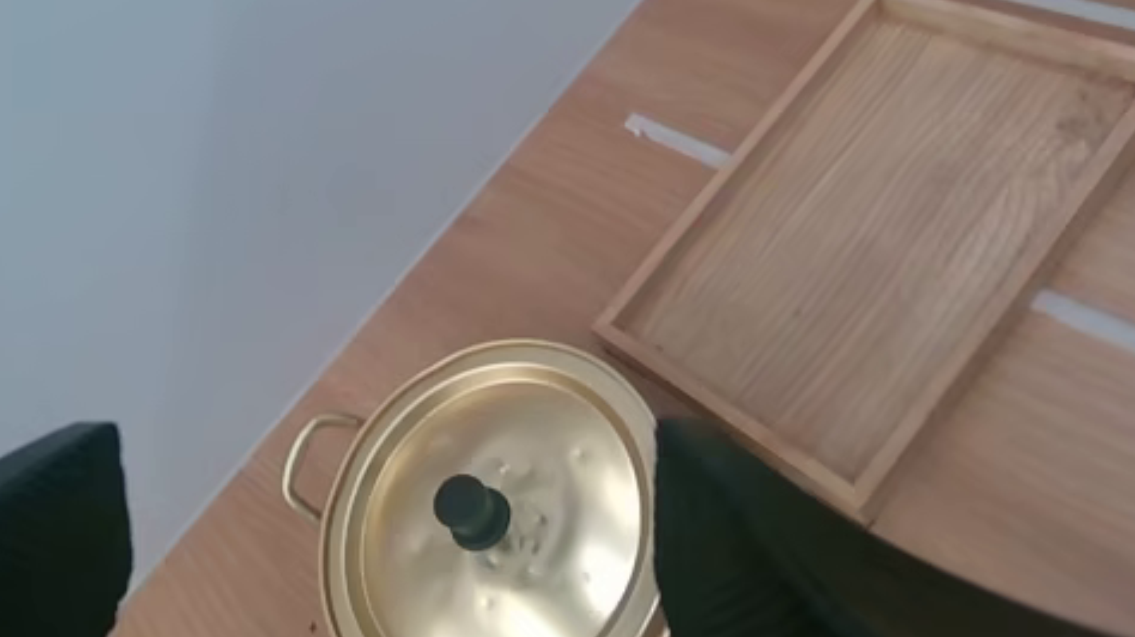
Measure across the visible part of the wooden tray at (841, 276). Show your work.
Physical span ≈ 16.2 cm
Edge pixels: (770, 113), (1026, 299)
Span in pixels = √((1026 - 770)² + (299 - 113)²) = 316 px
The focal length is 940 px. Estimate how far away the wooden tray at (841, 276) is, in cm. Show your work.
Depth = focal length · physical span / span in pixels = 940 · 16.2 / 316 = 48.2 cm
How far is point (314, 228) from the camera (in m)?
0.530
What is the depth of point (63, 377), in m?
0.462
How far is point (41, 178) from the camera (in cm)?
41.3
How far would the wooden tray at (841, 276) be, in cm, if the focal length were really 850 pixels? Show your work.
Depth = focal length · physical span / span in pixels = 850 · 16.2 / 316 = 43.6 cm
